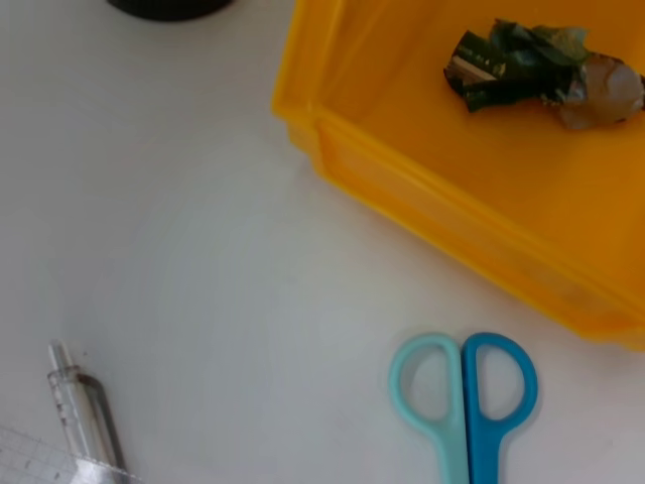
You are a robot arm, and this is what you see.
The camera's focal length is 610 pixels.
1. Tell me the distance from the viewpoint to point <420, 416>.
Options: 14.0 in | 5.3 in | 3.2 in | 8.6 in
8.6 in
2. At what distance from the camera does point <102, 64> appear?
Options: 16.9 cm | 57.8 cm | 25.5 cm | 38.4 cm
25.5 cm
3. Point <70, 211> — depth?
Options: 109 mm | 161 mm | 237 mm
237 mm
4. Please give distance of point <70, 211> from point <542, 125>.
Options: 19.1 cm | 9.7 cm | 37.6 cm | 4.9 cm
19.1 cm
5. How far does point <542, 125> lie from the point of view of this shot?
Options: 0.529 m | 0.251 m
0.251 m
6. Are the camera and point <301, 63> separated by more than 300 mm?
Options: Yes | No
No
